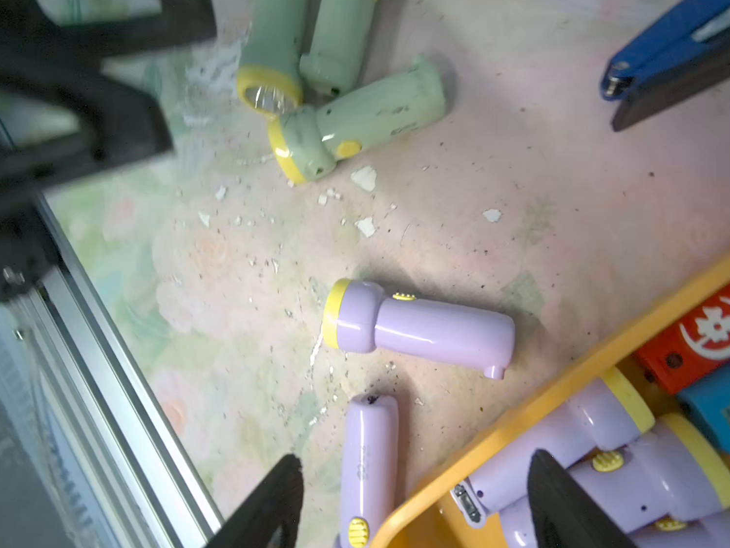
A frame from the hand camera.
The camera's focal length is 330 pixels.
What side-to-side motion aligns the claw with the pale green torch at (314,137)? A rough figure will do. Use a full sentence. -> In the left-right direction, the pale green torch at (314,137) is displaced from the claw by 6 cm to the left.
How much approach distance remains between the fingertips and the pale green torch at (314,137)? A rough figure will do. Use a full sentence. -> In the pointing direction, the distance still to close between the jaws and the pale green torch at (314,137) is 18 cm.
